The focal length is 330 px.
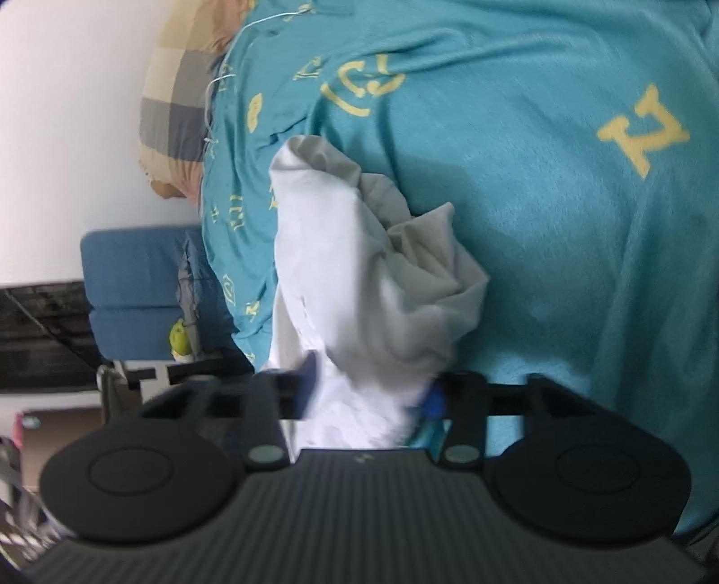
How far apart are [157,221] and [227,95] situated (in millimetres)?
850

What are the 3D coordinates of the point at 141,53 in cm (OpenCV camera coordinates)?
(-81.4, -81.9, 79.3)

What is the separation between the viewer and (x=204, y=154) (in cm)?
86.1

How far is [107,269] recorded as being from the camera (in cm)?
115.9

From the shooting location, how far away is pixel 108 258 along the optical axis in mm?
1151

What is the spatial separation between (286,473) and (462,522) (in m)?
0.031

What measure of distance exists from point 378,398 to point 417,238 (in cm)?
6.4

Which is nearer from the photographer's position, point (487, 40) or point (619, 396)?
point (619, 396)

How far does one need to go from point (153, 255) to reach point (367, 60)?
55.15 inches

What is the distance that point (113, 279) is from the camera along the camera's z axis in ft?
3.899

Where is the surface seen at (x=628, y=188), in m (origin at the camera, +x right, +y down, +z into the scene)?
(0.097, -0.034, 0.094)

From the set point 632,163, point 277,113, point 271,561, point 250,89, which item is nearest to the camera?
point 271,561

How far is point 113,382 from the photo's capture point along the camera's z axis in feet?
2.469

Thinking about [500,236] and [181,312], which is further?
[181,312]

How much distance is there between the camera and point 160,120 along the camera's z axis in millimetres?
837

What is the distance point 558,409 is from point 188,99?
1.077 m

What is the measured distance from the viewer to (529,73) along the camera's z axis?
12.2 centimetres

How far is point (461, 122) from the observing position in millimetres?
157

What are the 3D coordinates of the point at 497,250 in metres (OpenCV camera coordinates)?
(0.059, -0.013, 0.144)

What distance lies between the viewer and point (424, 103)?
177 millimetres

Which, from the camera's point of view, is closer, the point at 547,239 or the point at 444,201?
the point at 547,239

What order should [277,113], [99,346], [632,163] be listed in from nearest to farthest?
[632,163]
[277,113]
[99,346]

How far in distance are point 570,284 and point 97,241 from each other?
159.5 centimetres
